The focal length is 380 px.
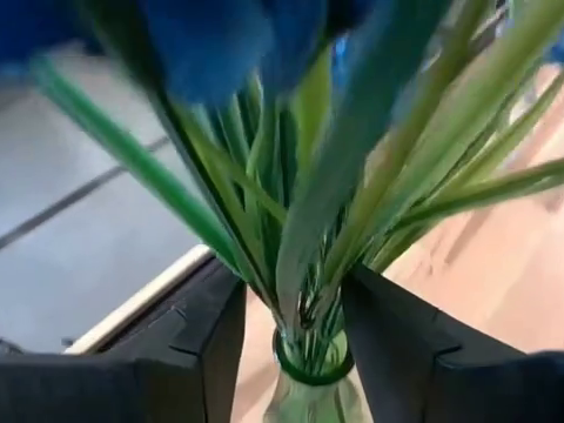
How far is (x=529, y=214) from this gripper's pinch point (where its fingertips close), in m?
0.331

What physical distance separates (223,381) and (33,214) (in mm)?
1910

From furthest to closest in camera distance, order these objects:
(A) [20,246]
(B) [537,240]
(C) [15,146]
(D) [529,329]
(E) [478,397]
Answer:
(C) [15,146] → (A) [20,246] → (B) [537,240] → (D) [529,329] → (E) [478,397]

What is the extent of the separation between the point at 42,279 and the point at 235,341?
1.658 meters

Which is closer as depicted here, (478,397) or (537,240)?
(478,397)

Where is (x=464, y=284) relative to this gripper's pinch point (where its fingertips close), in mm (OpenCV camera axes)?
(143, 39, 203)

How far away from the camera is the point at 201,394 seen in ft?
0.175

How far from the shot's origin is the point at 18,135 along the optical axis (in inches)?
80.44

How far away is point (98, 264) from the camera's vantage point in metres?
1.468

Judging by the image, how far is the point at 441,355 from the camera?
6.0cm

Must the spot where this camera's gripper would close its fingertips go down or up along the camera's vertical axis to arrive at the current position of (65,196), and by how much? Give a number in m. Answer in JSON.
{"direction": "up", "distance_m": 0.088}

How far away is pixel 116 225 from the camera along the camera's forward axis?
1.595 meters

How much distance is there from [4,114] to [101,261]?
1.435m

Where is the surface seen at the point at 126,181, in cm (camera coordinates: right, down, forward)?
(-73.1, -14.1, 175.3)

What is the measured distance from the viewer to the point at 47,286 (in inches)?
55.75

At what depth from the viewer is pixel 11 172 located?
1.844 metres

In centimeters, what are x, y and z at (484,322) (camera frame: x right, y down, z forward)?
(15.3, 8.4, 29.2)

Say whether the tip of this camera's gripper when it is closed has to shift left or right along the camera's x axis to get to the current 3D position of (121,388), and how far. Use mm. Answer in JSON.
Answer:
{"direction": "left", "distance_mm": 19}

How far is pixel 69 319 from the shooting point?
4.359 feet

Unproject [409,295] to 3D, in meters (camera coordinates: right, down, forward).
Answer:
(0.027, 0.018, 0.083)

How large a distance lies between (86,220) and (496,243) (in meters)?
1.647

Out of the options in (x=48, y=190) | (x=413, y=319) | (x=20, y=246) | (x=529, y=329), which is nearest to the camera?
(x=413, y=319)

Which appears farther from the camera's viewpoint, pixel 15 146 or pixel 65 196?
pixel 15 146

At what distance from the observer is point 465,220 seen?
1.167ft

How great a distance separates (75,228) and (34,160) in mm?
590

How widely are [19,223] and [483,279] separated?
1845 mm

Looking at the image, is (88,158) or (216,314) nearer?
(216,314)
